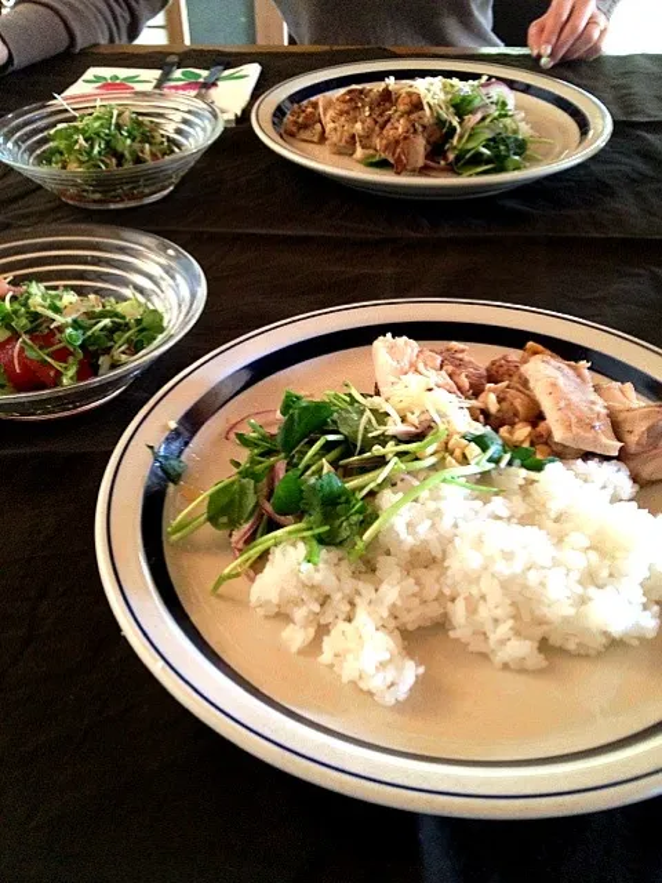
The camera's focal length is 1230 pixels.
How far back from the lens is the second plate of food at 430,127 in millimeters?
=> 833 millimeters.
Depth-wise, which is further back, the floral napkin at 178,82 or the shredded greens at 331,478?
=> The floral napkin.
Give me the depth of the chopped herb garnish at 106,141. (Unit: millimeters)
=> 821 millimeters.
